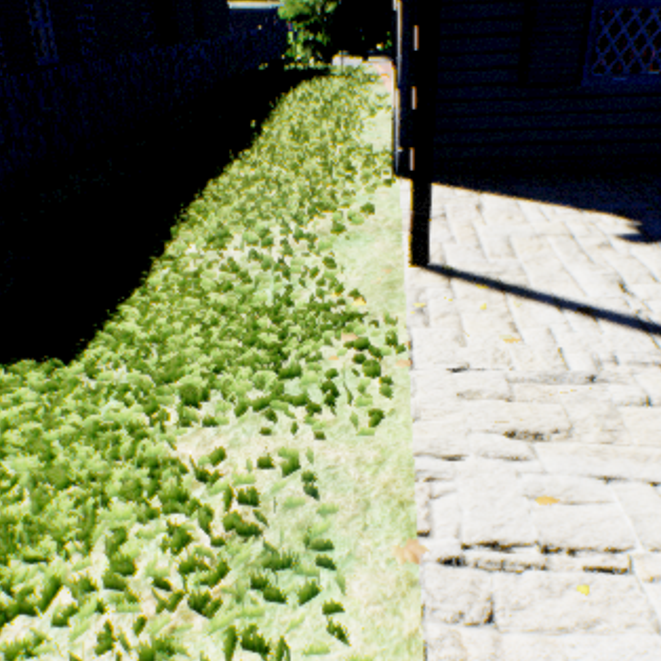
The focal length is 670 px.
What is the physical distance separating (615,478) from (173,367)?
97.6 inches

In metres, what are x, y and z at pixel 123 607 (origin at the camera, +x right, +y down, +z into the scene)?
(-0.78, 1.03, 2.41)

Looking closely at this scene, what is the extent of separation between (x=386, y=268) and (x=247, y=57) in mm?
19679

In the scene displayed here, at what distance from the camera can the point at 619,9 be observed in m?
7.80

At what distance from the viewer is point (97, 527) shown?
109 inches

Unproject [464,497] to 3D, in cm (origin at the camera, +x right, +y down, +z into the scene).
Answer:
(57, 73, 294)

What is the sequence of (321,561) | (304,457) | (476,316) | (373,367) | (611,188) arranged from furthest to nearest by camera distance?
(611,188) → (476,316) → (373,367) → (304,457) → (321,561)

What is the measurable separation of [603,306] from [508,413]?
1.64 meters

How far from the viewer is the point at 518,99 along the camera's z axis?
7968mm

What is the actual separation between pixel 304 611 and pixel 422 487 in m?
0.82

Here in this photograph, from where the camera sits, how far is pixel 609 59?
7.96 meters

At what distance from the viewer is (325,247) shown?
570cm

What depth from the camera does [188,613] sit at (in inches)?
96.1

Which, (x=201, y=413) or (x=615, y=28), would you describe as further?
(x=615, y=28)

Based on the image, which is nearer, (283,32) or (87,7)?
(87,7)

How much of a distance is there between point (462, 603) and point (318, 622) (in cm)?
52

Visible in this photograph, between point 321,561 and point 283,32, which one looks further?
point 283,32

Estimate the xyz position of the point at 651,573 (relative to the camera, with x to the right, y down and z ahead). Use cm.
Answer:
(118, 91, 254)

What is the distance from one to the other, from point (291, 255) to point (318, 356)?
167cm

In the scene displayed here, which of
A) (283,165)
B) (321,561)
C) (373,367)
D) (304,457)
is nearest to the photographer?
(321,561)

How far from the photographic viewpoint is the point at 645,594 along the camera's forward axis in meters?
2.45

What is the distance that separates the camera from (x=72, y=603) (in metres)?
2.42

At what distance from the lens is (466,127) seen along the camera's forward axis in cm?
813
